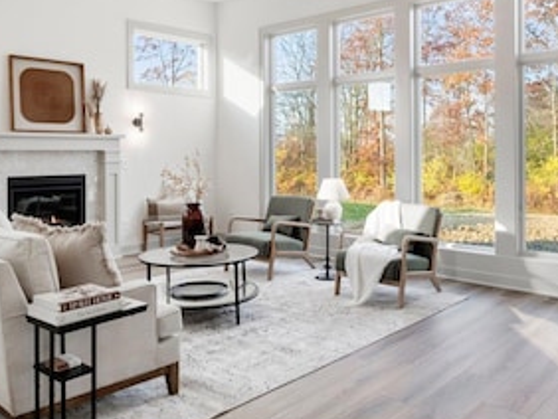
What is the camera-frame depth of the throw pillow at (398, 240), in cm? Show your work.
Opposite edges: (381, 241), (422, 235)
Actual size across the line of sight ≈ 39.2 cm
Apparent size = √((422 - 381)² + (241 - 235)²) = 41 px
Focal length ≈ 560 px
Distance from the camera = focal length · actual size / apparent size = 560 · 39.2 / 41 = 535.4 cm
